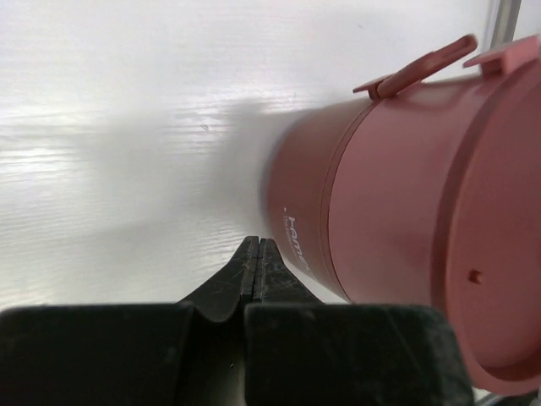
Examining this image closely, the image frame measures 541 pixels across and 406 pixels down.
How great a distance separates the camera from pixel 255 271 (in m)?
0.102

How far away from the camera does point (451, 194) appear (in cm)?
10.5

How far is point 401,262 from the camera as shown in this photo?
125 mm

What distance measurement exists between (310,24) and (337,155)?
136 millimetres

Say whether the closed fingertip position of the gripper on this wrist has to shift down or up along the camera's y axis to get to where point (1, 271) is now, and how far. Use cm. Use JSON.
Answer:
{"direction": "down", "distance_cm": 2.0}

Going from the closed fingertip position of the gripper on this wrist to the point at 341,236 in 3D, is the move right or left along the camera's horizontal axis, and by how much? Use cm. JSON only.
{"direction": "right", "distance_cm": 3.9}

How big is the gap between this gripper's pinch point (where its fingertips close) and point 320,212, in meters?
0.042

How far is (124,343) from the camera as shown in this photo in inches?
1.26

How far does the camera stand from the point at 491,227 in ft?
0.398

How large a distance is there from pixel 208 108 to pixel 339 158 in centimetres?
10.5

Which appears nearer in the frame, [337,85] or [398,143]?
[398,143]

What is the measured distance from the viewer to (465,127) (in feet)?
0.354

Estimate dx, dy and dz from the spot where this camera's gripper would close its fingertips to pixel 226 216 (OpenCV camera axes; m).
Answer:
(-0.028, -0.010, 0.092)

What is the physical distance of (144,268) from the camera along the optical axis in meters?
0.221

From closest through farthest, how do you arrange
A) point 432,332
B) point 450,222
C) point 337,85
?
point 432,332 → point 450,222 → point 337,85

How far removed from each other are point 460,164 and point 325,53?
186mm

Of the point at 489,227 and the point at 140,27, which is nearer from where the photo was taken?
the point at 489,227

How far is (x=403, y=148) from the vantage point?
128 millimetres

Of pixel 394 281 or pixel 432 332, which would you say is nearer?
pixel 432 332

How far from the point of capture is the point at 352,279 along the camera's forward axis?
6.26 inches

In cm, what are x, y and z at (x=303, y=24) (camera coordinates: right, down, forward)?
(2.3, -13.6, 24.5)

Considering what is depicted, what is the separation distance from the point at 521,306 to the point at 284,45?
21.4 cm

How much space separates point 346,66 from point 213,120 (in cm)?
12.1

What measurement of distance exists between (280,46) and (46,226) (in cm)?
19.5

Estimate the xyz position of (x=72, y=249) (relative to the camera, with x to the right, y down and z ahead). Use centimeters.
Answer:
(-12.3, 2.6, 20.0)

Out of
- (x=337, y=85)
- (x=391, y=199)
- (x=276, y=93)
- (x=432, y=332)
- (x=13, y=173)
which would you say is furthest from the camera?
(x=337, y=85)

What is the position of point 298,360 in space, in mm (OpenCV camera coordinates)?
(2, 14, 31)
